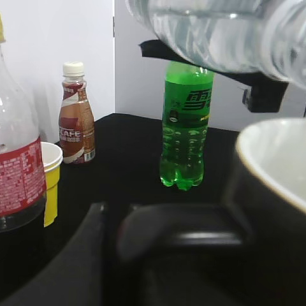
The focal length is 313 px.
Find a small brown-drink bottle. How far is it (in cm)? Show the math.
Position in the image: (77, 124)
Edges: (74, 62), (78, 163)
Size in the image = √((78 − 74)² + (163 − 62)²) = 101 px
Real size ≈ 15.8 cm
Distance from the camera = focal length × real size / size in the image = 313 × 15.8 / 101 = 49.0 cm
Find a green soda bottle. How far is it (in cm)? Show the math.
Position in the image: (186, 127)
Edges: (162, 124), (207, 129)
Size in the image = √((207 − 162)² + (129 − 124)²) = 45 px
Real size ≈ 5.5 cm
Distance from the camera = focal length × real size / size in the image = 313 × 5.5 / 45 = 38.3 cm
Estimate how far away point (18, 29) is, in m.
0.479
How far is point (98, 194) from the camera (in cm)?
42.7
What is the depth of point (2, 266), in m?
0.233
